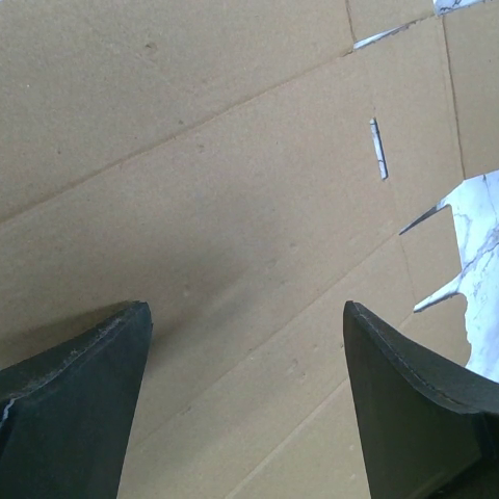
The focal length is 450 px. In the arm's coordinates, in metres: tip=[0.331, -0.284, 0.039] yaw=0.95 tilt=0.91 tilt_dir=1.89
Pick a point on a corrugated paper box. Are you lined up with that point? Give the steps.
Corrugated paper box: pixel (95, 153)
Going straight down, the gripper lands at: (207, 296)
Error right in the picture ≈ -0.039 m
Error up in the picture ≈ 0.051 m
Picture right, in the arm's axes = (cos(yaw), sin(yaw)) = (cos(0.95), sin(0.95)) = (0.582, 0.813)
Picture up, in the arm's axes = (-sin(yaw), cos(yaw)) = (-0.813, 0.582)
Move = error right * picture right + error up * picture up = -0.039 * (0.582, 0.813) + 0.051 * (-0.813, 0.582) = (-0.064, -0.002) m
Goal = tip + move = (0.331, -0.284) + (-0.064, -0.002) = (0.267, -0.286) m
Distance to move = sqrt((-0.064)^2 + (-0.002)^2) = 0.064 m
Lined up (within 0.02 m)? 0.064 >= 0.02, so no
